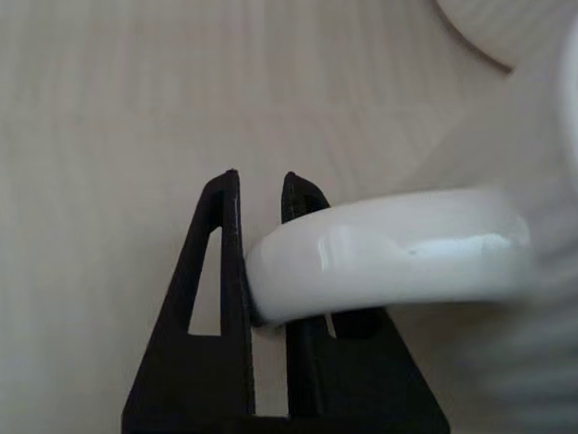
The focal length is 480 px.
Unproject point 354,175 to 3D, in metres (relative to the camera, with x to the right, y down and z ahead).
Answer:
(0.022, -0.014, 0.173)

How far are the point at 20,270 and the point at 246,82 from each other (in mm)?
99

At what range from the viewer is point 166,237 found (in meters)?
0.144

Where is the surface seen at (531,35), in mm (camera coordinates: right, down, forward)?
(90, -68, 195)

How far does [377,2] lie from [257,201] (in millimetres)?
107

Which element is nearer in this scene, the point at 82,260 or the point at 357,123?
the point at 82,260

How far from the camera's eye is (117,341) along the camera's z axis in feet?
0.426

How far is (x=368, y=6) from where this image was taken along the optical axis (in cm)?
20.3

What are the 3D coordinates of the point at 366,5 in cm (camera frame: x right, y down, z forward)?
(3.1, -8.7, 20.3)

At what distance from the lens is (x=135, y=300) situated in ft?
0.443

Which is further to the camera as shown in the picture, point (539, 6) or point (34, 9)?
point (539, 6)

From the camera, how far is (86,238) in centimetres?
13.7

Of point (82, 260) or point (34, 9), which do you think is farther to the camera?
point (34, 9)

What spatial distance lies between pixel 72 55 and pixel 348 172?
10.4 cm

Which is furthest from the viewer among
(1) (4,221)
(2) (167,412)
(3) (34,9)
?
(3) (34,9)

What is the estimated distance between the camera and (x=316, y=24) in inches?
7.56

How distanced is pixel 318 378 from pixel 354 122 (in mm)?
119

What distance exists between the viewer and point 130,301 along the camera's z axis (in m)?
0.135

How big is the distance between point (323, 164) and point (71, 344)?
100mm

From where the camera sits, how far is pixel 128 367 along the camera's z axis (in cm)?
12.8

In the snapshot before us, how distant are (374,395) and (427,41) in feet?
0.545

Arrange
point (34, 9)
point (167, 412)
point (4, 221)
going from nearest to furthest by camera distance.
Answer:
1. point (167, 412)
2. point (4, 221)
3. point (34, 9)

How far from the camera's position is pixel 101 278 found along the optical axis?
5.28 inches
